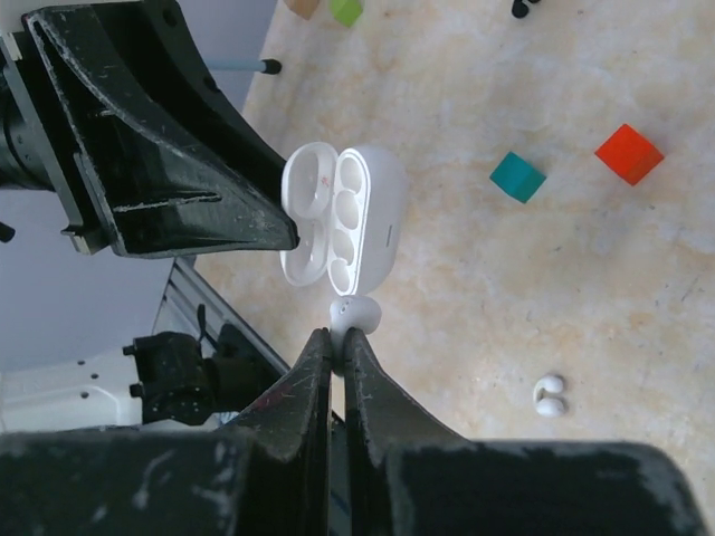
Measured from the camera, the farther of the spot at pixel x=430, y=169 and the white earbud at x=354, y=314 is the spot at pixel x=430, y=169.
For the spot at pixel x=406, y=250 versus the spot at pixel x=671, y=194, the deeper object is the spot at pixel x=406, y=250.
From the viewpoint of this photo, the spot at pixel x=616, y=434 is 11.9 inches away.
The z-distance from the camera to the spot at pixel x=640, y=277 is 12.0 inches.
